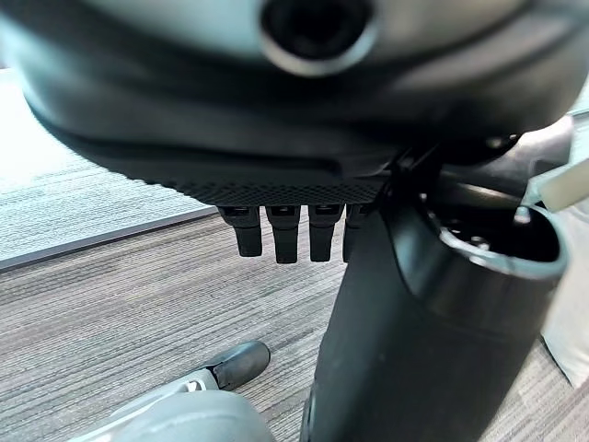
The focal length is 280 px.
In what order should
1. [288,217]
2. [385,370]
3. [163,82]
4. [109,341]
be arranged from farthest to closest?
[109,341]
[288,217]
[385,370]
[163,82]

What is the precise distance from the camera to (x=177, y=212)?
23.77 inches

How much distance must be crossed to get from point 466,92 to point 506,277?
36 mm

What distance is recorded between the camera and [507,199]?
6.1cm

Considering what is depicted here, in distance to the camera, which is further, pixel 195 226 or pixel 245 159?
pixel 195 226

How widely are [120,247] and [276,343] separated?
14.62 inches

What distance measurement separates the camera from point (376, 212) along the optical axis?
0.072 metres

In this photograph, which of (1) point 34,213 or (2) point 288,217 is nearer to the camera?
(2) point 288,217

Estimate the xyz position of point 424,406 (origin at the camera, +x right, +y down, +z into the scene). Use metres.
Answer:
(0.029, 0.044, 0.070)

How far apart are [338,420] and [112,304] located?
595 mm

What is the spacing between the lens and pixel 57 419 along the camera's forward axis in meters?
0.461

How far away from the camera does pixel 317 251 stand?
0.600 ft

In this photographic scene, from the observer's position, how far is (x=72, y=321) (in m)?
0.512

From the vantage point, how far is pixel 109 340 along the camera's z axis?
51.5cm

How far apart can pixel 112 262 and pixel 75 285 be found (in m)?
0.072

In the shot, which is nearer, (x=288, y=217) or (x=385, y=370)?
(x=385, y=370)

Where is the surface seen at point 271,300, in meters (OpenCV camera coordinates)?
(-0.077, 0.147, 0.596)

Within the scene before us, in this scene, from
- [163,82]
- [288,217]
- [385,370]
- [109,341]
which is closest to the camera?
[163,82]

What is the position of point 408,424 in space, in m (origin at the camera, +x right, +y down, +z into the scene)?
(0.026, 0.050, 0.073)

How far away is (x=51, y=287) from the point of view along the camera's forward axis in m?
0.521

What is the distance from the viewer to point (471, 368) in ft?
0.207

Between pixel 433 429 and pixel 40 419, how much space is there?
669 millimetres

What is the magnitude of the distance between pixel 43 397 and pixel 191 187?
25.43 inches
